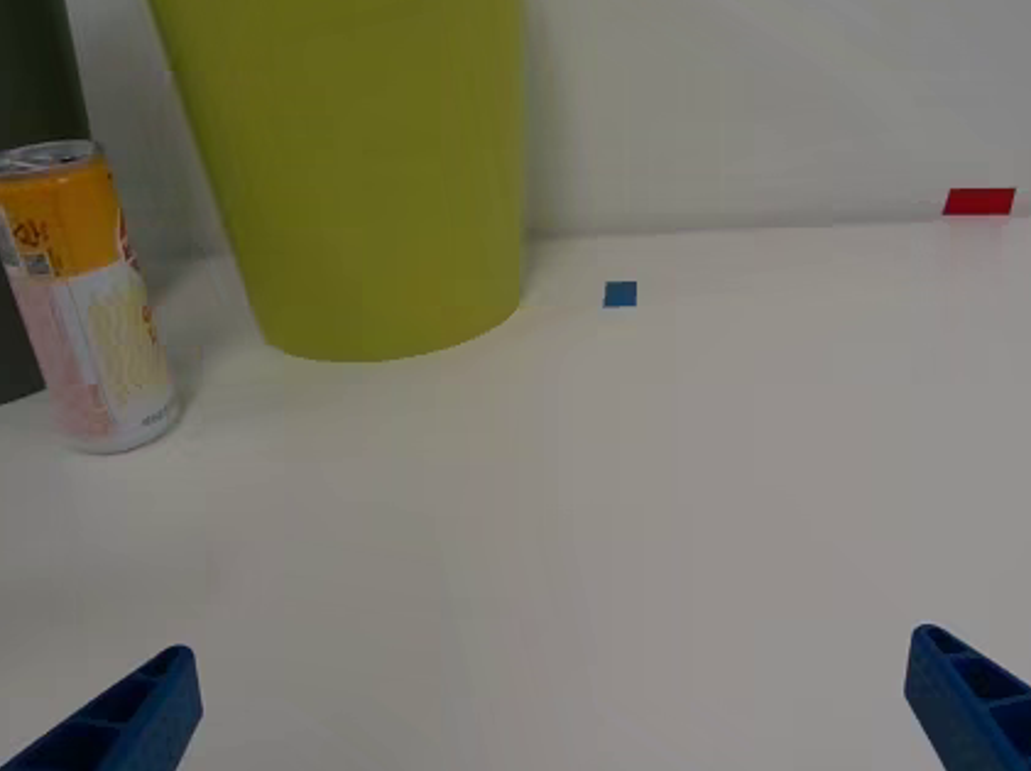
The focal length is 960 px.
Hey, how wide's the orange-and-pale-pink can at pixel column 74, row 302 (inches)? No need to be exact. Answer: 2 in
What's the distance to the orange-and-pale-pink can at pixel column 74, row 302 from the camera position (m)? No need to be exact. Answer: 0.41 m
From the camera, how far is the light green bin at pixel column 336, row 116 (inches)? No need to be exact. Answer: 17 in
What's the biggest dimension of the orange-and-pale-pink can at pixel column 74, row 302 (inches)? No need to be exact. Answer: 6 in
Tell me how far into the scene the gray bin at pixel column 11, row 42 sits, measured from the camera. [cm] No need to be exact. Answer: 44 cm
